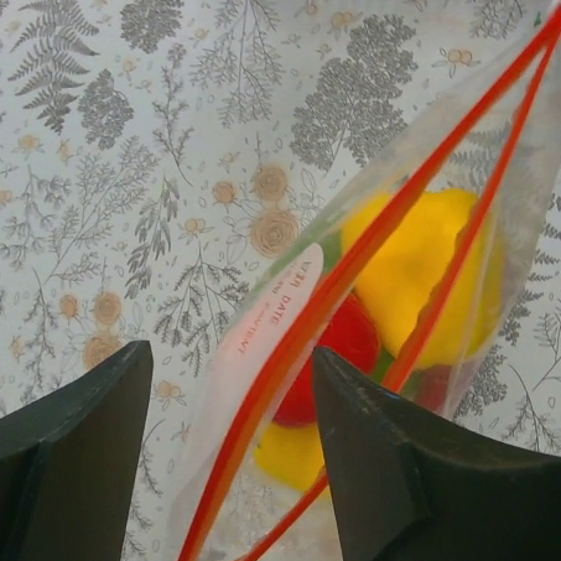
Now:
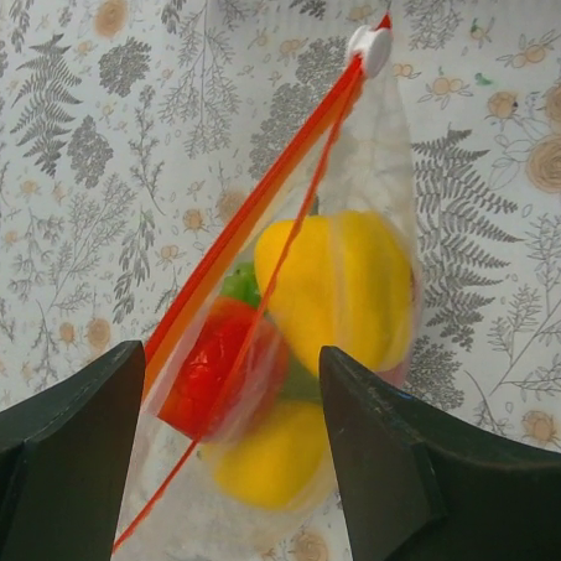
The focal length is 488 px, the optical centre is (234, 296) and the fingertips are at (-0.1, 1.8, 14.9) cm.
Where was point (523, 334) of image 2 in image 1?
out of view
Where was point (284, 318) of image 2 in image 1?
[376, 300]
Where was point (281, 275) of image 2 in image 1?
[376, 254]
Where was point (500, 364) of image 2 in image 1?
[545, 360]
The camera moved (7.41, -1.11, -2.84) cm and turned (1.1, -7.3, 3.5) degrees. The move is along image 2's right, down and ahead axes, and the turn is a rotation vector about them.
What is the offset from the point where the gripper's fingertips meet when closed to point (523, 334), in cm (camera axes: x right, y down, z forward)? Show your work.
In image 1: out of view, so can't triangulate
Depth ≈ 32.2 cm
Right of the camera ≈ 19.3 cm
Down from the camera ≈ 2.5 cm
Offset = (right, down, depth) - fingertips = (19.3, 2.5, 32.2) - (-0.1, 1.8, 14.9) = (19.4, 0.7, 17.3) cm
Would closing now pinch that exact spot? no
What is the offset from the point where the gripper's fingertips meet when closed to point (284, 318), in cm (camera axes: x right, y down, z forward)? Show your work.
In image 1: (376, 300)
Lens distortion: small
With the camera's turn undone = (376, 300) rotated by (-1.1, 7.3, -3.5) degrees = (447, 299)
Shift in x = 447 - 284 = 163 px
Pixels from centre = 447 - 234 = 213 px
Depth = (focal length × move right - pixels from centre × move ahead) / shift = (488 × 7.41 - 213 × (-2.84)) / 163 = (3616.08 - (-604.92)) / 163 = 4221 / 163 = 25.9 cm
Right of the camera = (x - centre x) × depth / focal length = (284 - 234) × 25.9 / 488 = 2.7 cm
Down from the camera = (y - centre y) × depth / focal length = (318 - 296) × 25.9 / 488 = 1.2 cm
Offset = (right, down, depth) - fingertips = (2.7, 1.2, 25.9) - (-0.1, 1.8, 14.9) = (2.8, -0.6, 11.0) cm
Would closing now pinch that exact spot? no
